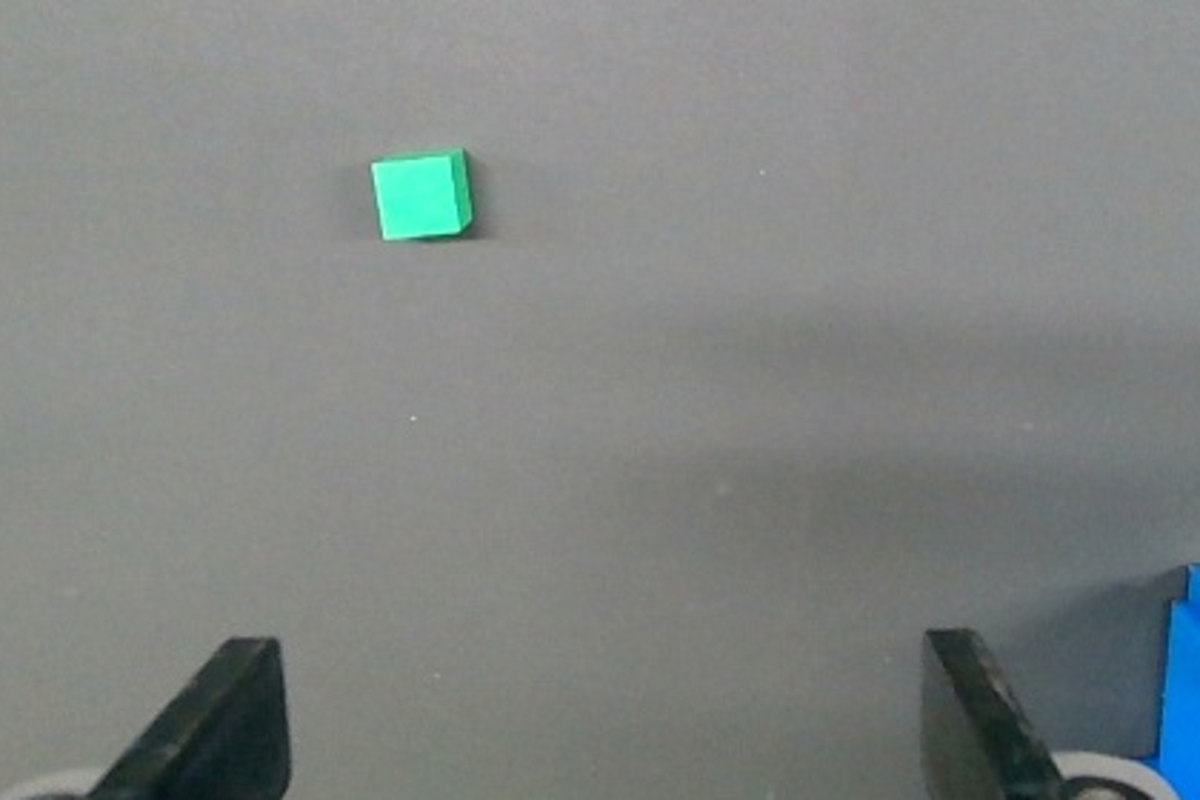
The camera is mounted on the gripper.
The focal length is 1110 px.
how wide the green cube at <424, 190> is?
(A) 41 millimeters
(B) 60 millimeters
A
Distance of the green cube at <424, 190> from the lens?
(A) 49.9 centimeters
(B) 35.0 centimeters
A
